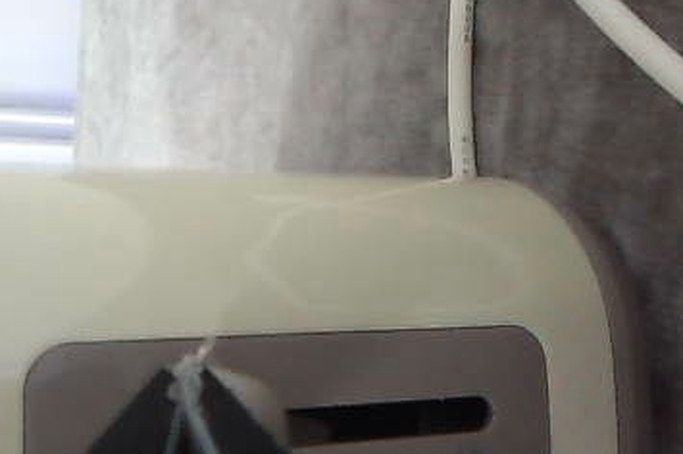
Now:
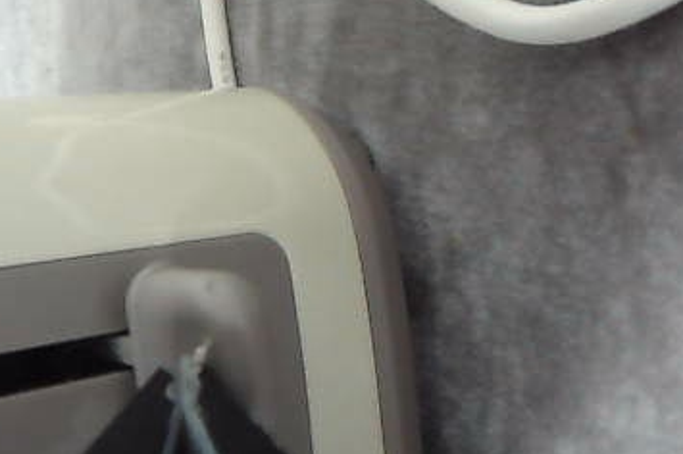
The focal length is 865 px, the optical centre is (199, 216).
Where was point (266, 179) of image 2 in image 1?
[520, 271]
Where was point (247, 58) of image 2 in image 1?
[490, 144]
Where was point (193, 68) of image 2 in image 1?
[429, 144]
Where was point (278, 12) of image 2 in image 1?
[531, 106]
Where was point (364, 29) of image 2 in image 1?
[626, 135]
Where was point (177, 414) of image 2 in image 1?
on the gripper
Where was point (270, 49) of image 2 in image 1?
[518, 139]
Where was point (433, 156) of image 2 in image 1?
out of view
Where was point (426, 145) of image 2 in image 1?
out of view
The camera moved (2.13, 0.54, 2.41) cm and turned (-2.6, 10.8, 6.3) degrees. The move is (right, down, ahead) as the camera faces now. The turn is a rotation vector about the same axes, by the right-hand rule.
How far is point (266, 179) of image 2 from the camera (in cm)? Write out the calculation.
Same point in image 1: (520, 271)
Lens distortion: small
With the camera's turn undone = (520, 271) rotated by (2.6, -10.8, -6.3) degrees = (346, 205)
Parallax in x = 346 - 266 = 80 px
Pixels from centre = 346 - 199 = 147 px
Depth = (focal length · move right - pixels from centre · move ahead) / parallax = (865 · 2.13 - 147 · 2.41) / 80 = (1842.45 - 354.27) / 80 = 1488.18 / 80 = 18.6 cm
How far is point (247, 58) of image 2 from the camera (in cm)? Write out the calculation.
Same point in image 1: (490, 144)
Lens distortion: small
With the camera's turn undone = (490, 144) rotated by (2.6, -10.8, -6.3) degrees = (308, 87)
Parallax in x = 308 - 247 = 61 px
Pixels from centre = 308 - 199 = 109 px
Depth = (focal length · move right - pixels from centre · move ahead) / parallax = (865 · 2.13 - 109 · 2.41) / 61 = (1842.45 - 262.69) / 61 = 1579.76 / 61 = 25.9 cm
